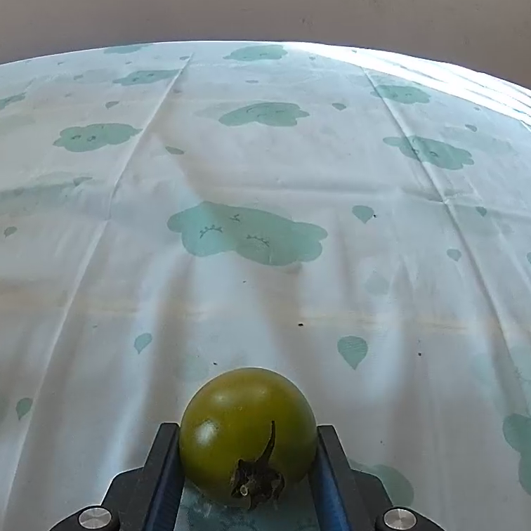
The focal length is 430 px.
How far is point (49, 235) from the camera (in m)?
0.196
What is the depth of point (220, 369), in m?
0.147
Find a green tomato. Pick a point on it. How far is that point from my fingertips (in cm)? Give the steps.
Where the fingertips would meet: at (247, 444), depth ≈ 12.9 cm
Green tomato: at (248, 427), depth ≈ 9.9 cm
Ahead = object depth - fingertip depth = 9.9 - 12.9 = -3.0 cm
Right of the fingertips ≈ 0.0 cm
Down from the fingertips ≈ -1.3 cm
Straight-line distance = sqrt(ahead^2 + right^2 + down^2) = sqrt((-3.0)^2 + 0.0^2 + (-1.3)^2) = 3.3 cm
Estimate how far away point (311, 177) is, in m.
0.230
